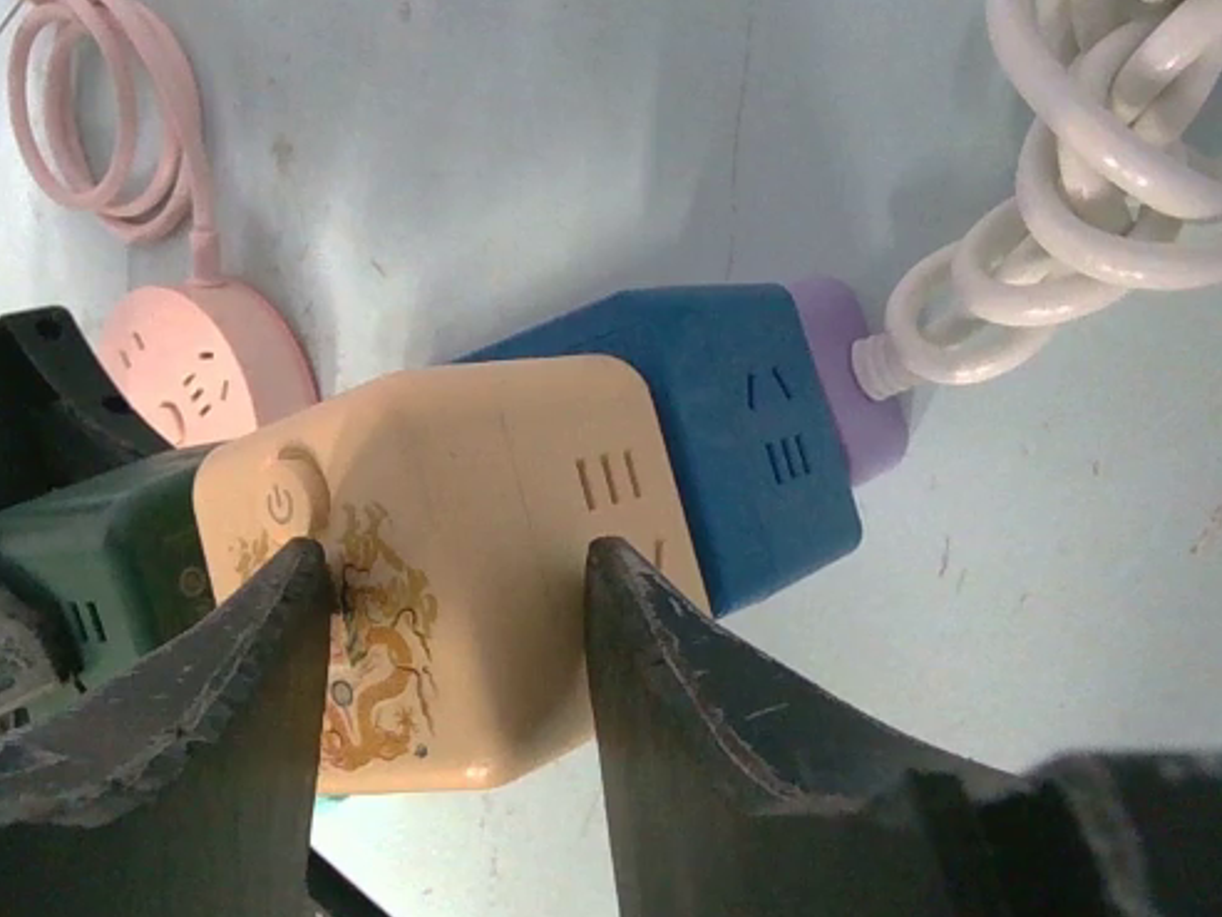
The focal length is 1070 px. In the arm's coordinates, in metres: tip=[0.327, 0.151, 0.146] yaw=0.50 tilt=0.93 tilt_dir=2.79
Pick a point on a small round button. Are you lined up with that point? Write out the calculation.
Small round button: pixel (294, 493)
Going straight down, the gripper lands at: (455, 560)
Offset right in the image ≈ -0.019 m
Offset up in the image ≈ 0.009 m
Image right, in the arm's axes = (cos(yaw), sin(yaw)) = (cos(0.50), sin(0.50)) = (0.878, 0.479)
Image up, in the arm's axes = (-sin(yaw), cos(yaw)) = (-0.479, 0.878)
Move = offset right × image right + offset up × image up = -0.019 × (0.878, 0.479) + 0.009 × (-0.479, 0.878) = (-0.021, -0.001) m
Goal = tip + move = (0.327, 0.151) + (-0.021, -0.001) = (0.306, 0.150) m
Length of the move = √((-0.021)² + (-0.001)²) = 0.021 m
Lined up (within 0.02 m)? 0.021 ≥ 0.02, so no
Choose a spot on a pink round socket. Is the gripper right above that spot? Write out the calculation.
Pink round socket: pixel (199, 354)
Going straight down, the gripper lands at: (455, 560)
Offset right in the image ≈ -0.213 m
Offset up in the image ≈ -0.007 m, after correcting for the viewing angle (in raw pixels, the point is above the landing spot)
Image right, in the arm's axes = (cos(yaw), sin(yaw)) = (cos(0.50), sin(0.50)) = (0.878, 0.479)
Image up, in the arm's axes = (-sin(yaw), cos(yaw)) = (-0.479, 0.878)
Move = offset right × image right + offset up × image up = -0.213 × (0.878, 0.479) + (-0.007) × (-0.479, 0.878) = (-0.184, -0.108) m
Goal = tip + move = (0.327, 0.151) + (-0.184, -0.108) = (0.143, 0.043) m
Length of the move = √((-0.184)² + (-0.108)²) = 0.213 m
Lined up (within 0.02 m)? 0.213 ≥ 0.02, so no
